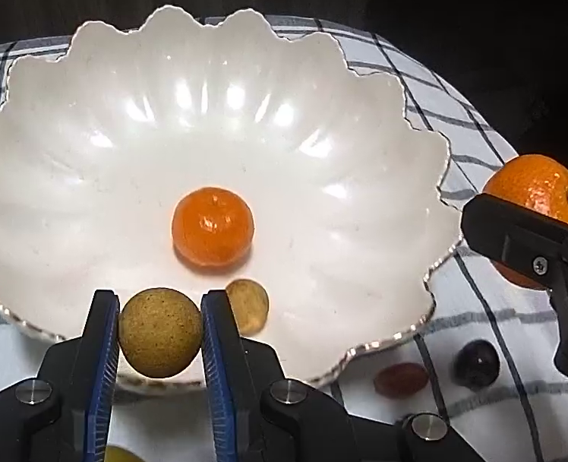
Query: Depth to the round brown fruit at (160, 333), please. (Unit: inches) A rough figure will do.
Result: Approx. 4 inches.
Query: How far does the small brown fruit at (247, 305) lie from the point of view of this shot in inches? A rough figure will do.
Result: Approx. 9 inches.
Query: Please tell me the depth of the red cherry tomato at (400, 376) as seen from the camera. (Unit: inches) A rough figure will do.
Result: Approx. 9 inches.
